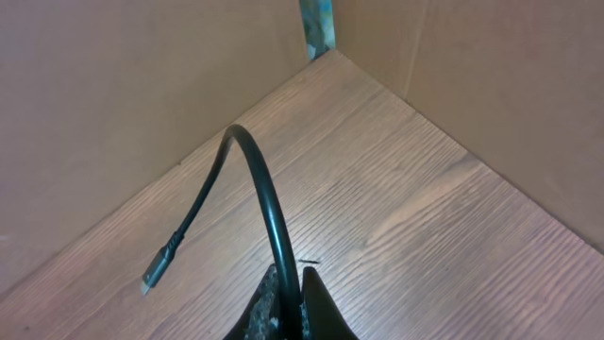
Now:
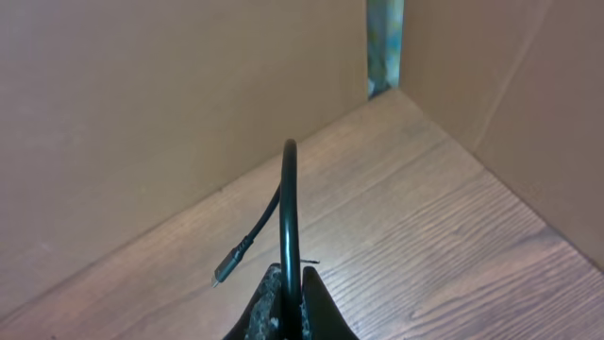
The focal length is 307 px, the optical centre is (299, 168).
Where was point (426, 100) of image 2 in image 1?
[360, 56]
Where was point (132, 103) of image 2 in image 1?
[75, 78]
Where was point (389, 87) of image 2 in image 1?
[328, 48]
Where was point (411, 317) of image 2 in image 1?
[365, 245]
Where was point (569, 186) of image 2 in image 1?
[478, 113]
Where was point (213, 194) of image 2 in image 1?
[172, 167]
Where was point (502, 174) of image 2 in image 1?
[430, 113]
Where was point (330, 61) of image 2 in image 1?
[267, 25]
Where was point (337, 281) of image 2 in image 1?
[298, 227]
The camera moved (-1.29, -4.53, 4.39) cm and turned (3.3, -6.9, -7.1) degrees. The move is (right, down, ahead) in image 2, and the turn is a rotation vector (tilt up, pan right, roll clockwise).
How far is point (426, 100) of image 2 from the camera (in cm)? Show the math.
In image 1: (360, 56)
Lens distortion: small
Corrected for the turn = (360, 56) rotated by (-3.3, 6.9, 7.1) degrees = (411, 83)
Shift in y = 83 - 100 = -17 px
Pixels from centre = 83 - 168 = -85 px
Depth = (focal length * move down - pixels from centre * move ahead) / shift = (307 * (-4.53) - (-85) * 4.39) / (-17) = (-1390.71 - (-373.15)) / (-17) = -1017.56 / (-17) = 59.9 cm
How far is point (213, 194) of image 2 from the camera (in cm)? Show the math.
In image 1: (172, 167)
Lens distortion: small
Corrected for the turn = (172, 167) rotated by (-3.3, 6.9, 7.1) degrees = (213, 172)
Shift in y = 172 - 194 = -22 px
Pixels from centre = 172 - 168 = 4 px
Depth = (focal length * move down - pixels from centre * move ahead) / shift = (307 * (-4.53) - 4 * 4.39) / (-22) = (-1390.71 - 17.56) / (-22) = -1408.27 / (-22) = 64.0 cm
